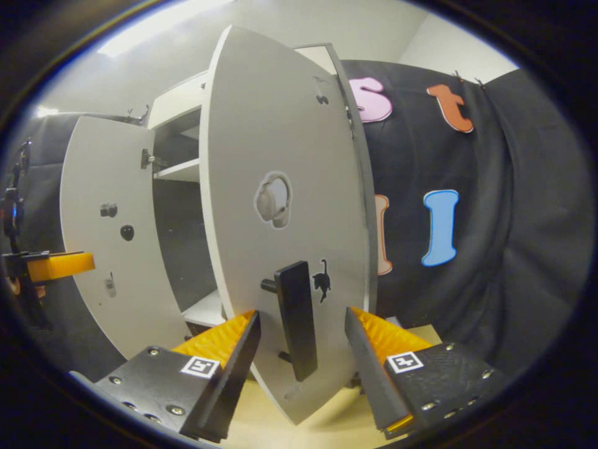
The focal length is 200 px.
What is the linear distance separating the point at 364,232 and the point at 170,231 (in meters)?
0.509

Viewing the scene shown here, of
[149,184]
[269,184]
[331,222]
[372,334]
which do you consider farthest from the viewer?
[149,184]

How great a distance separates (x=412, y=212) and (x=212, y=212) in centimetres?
64.6

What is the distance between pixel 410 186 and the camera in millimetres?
578

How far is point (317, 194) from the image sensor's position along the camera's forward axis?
20.4cm

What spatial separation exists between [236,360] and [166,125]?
60.9 cm

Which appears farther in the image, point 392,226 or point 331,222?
point 392,226

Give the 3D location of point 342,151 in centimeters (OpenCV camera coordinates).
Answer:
(5.9, -11.4, 25.5)

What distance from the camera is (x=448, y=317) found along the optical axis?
2.103 feet

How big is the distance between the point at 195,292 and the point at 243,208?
58.2 cm

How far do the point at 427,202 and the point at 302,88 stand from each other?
0.586 metres

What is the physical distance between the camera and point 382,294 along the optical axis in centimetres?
67.0

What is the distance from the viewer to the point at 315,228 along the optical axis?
20.0cm

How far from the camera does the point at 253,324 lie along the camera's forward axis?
0.114m

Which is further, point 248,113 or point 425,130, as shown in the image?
point 425,130

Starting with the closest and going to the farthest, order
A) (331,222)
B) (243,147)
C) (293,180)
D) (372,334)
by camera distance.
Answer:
(372,334), (243,147), (293,180), (331,222)

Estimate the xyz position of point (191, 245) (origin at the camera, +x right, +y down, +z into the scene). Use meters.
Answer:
(-0.349, 0.075, 0.583)

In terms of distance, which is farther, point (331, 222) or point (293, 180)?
point (331, 222)

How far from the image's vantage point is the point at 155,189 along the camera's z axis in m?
0.437

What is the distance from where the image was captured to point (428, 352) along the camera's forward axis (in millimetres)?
62

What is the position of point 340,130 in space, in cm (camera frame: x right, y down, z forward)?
(6.0, -15.6, 25.9)

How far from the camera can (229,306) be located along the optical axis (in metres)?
0.121
